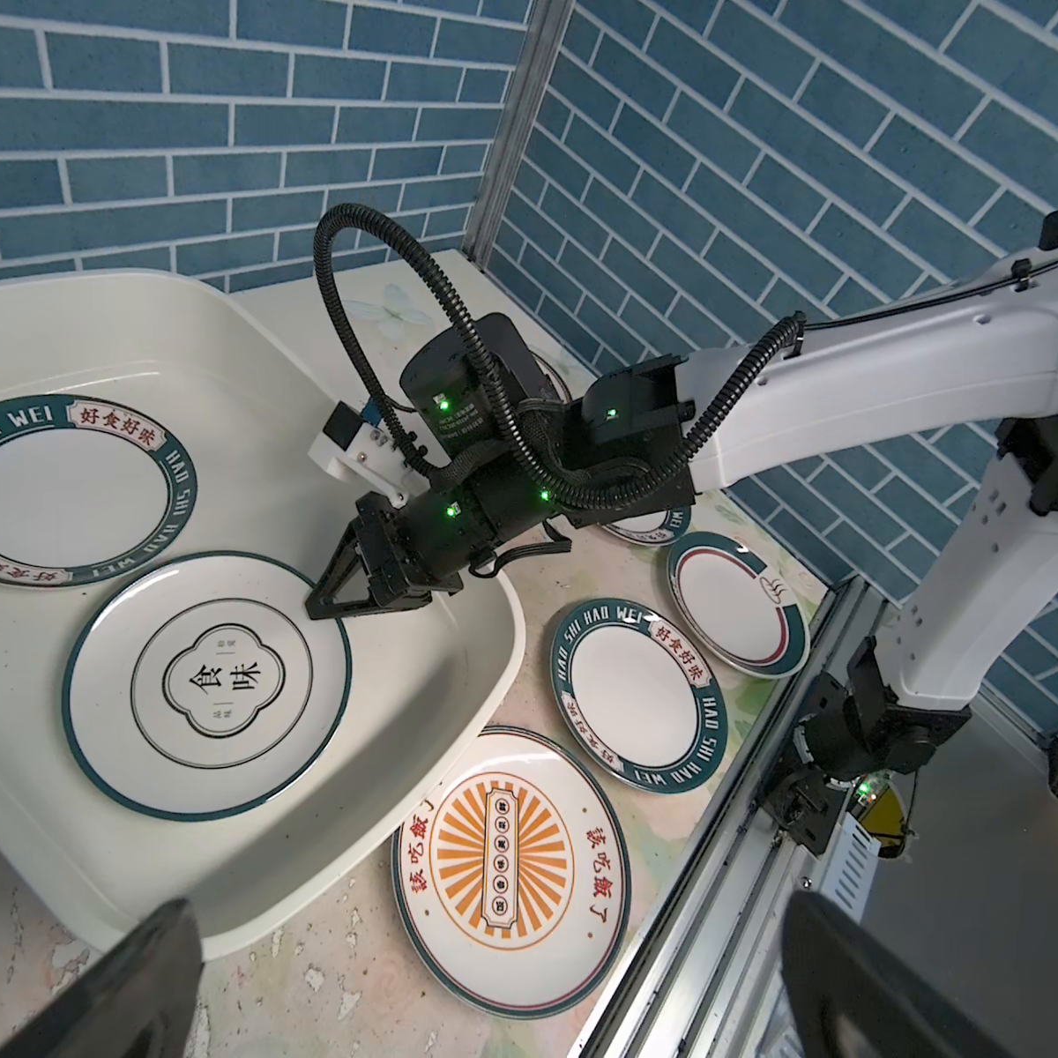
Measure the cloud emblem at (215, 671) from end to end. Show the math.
Physical span ~ 6.5 cm
Edges: (190, 646), (257, 712)
Apparent span = sqrt((257 - 190)**2 + (712 - 646)**2) = 94 px
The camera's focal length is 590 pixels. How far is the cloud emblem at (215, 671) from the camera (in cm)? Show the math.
Depth = focal length * physical span / apparent span = 590 * 6.5 / 94 = 40.8 cm
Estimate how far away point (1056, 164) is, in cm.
53.5
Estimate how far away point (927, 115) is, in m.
0.572
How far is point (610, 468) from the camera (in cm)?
32.9
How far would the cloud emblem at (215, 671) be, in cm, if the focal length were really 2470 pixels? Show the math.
Depth = focal length * physical span / apparent span = 2470 * 6.5 / 94 = 170.8 cm
